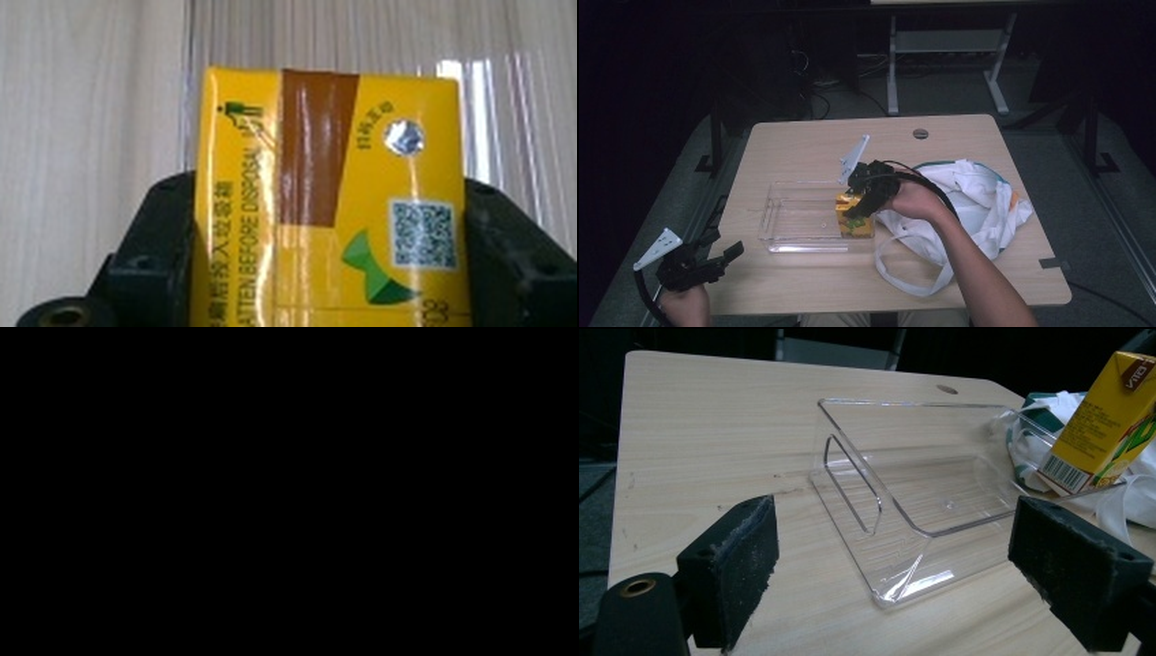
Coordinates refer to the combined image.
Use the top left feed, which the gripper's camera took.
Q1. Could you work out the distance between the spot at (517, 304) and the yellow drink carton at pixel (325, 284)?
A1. About 2.1 cm.

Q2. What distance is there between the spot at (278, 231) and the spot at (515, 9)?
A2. About 27.2 cm.

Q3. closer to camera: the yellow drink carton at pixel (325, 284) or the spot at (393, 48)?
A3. The yellow drink carton at pixel (325, 284).

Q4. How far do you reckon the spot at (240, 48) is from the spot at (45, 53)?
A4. About 9.2 cm.

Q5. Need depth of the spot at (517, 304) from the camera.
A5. About 6.3 cm.

